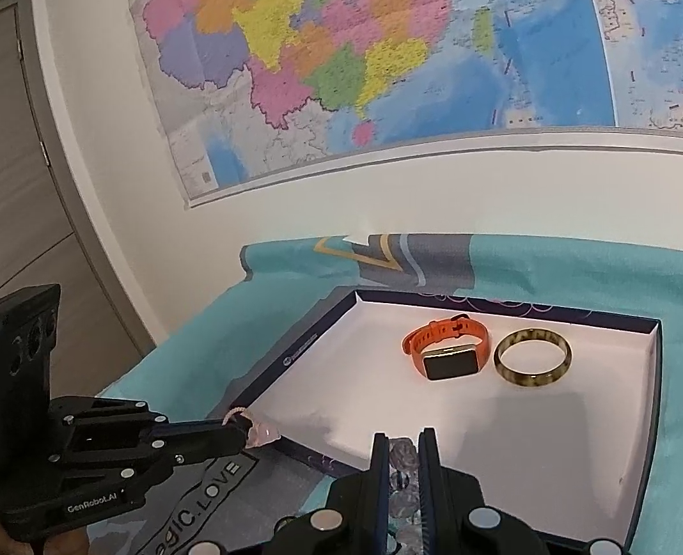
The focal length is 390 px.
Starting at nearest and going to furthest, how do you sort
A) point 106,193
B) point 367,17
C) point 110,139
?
point 367,17 < point 110,139 < point 106,193

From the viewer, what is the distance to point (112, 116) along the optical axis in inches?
34.35

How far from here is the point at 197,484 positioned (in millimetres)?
274

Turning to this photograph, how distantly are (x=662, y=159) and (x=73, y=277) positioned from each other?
1.599 m

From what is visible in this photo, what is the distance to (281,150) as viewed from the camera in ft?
1.809

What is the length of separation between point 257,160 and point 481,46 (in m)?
0.385

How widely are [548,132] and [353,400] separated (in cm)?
29.9

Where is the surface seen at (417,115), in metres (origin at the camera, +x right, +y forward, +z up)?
(0.075, 0.393, 0.178)

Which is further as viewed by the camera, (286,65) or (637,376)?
(286,65)

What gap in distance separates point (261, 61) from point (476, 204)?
356 millimetres

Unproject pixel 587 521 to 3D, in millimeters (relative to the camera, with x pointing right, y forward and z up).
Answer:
(128, 146, -125)

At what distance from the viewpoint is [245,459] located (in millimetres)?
286

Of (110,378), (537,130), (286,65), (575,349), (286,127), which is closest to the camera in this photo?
(575,349)

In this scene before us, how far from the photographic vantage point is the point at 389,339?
36.3cm

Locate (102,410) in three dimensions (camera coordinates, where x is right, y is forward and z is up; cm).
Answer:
(-15.2, 20.2, -7.3)

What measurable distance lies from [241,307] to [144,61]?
1.913 ft

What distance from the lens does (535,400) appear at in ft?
0.778

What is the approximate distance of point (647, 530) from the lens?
124 millimetres

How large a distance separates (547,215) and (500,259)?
0.227 ft

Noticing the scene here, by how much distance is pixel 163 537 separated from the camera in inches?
9.16

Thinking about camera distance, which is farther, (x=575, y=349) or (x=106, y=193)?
(x=106, y=193)

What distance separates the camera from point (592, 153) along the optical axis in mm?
292
